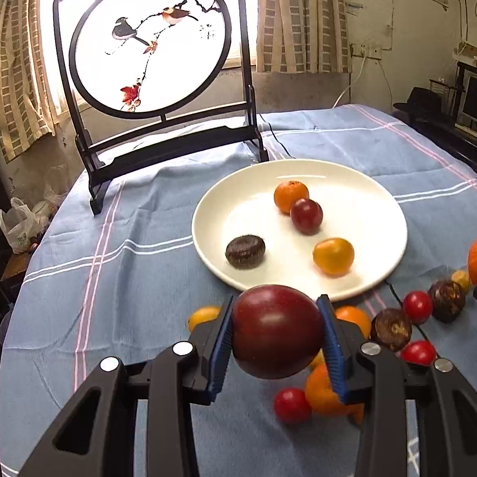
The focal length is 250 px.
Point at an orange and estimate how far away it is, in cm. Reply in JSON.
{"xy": [291, 190], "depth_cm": 30.4}
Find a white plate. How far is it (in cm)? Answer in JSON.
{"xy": [361, 212], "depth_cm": 32.3}
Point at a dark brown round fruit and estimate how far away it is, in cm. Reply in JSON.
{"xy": [278, 324], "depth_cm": 8.8}
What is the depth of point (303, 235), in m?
0.30
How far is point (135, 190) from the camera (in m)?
0.41
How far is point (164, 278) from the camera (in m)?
0.26
